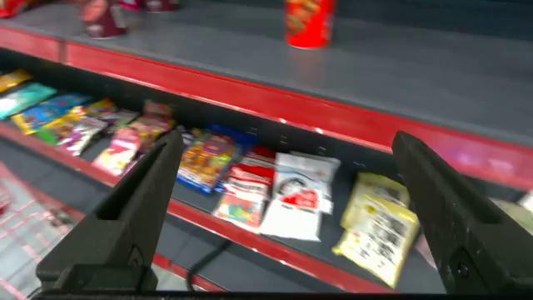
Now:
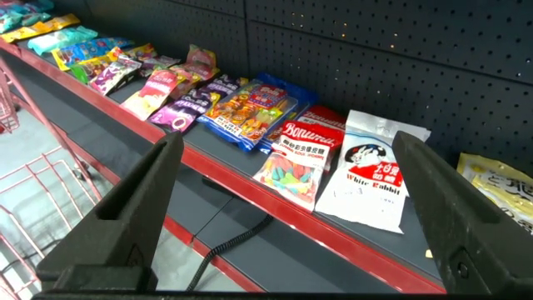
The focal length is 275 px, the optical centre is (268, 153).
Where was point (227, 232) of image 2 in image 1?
[199, 253]
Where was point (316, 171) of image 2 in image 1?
[258, 203]
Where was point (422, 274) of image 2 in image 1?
[332, 266]
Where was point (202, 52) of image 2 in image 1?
[159, 105]
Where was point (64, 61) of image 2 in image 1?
[29, 125]
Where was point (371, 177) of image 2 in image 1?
[296, 203]
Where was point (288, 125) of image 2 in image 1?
[235, 169]
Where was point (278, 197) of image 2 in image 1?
[233, 226]
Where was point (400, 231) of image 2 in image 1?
[319, 240]
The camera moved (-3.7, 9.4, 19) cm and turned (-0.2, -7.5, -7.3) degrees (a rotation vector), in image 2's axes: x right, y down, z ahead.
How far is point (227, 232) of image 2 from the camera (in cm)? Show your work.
Same point in image 1: (199, 253)
Lens distortion: small
Corrected for the turn = (199, 253) rotated by (0.2, 7.5, 7.3) degrees = (225, 242)
Disparity in y = 242 - 232 = 10 px
Pixels from centre = 242 - 153 = 89 px
Depth = (focal length * move down - pixels from centre * move ahead) / disparity = (275 * 9.4 - 89 * 19) / 10 = (2585 - 1691) / 10 = 894 / 10 = 89.4 cm
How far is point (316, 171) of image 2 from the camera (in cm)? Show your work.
Same point in image 1: (258, 203)
Lens distortion: small
Corrected for the turn = (258, 203) rotated by (0.2, 7.5, 7.3) degrees = (288, 203)
Disparity in y = 203 - 171 = 32 px
Pixels from centre = 203 - 153 = 50 px
Depth = (focal length * move down - pixels from centre * move ahead) / disparity = (275 * 9.4 - 50 * 19) / 32 = (2585 - 950) / 32 = 1635 / 32 = 51.1 cm
